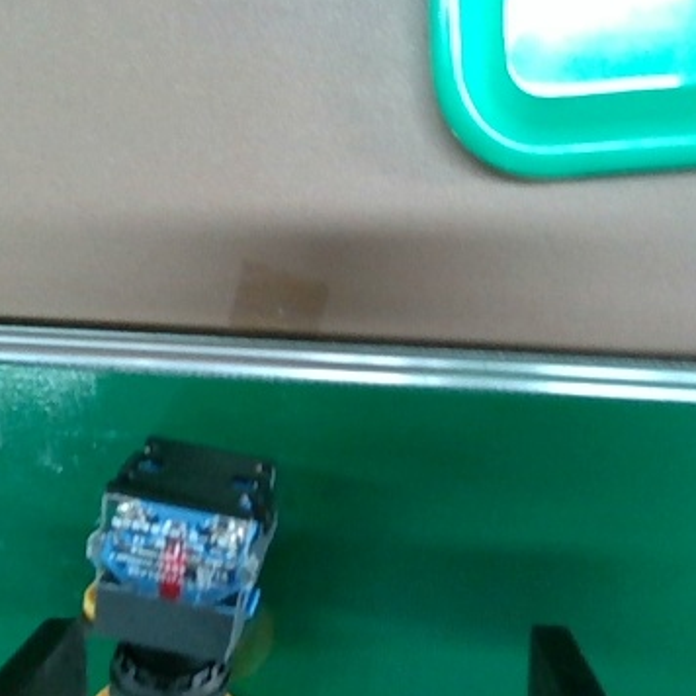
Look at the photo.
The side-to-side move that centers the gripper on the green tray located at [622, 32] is 0.084 metres right.
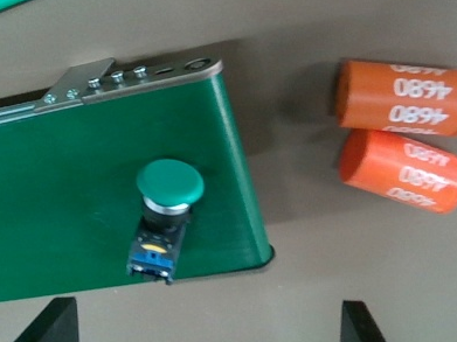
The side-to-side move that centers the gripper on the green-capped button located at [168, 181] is 0.034 metres left.
